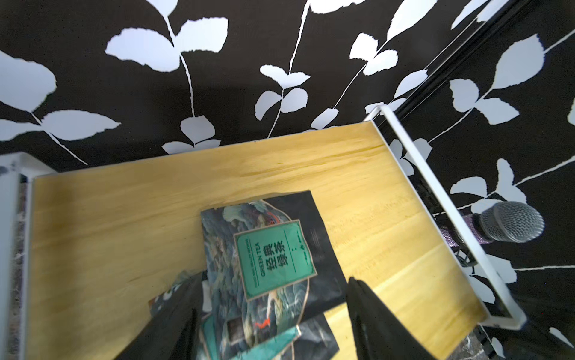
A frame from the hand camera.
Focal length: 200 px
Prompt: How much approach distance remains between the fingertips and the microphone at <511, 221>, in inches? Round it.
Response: 6

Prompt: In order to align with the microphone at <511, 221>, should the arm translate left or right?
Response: right

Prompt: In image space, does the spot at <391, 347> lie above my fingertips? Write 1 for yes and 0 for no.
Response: 0

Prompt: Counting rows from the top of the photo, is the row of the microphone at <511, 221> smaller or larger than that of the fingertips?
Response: smaller

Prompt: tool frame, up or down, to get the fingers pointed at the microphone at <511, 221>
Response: down

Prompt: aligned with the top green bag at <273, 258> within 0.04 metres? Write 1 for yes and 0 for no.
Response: 1

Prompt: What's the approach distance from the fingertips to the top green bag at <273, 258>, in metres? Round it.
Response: 0.03

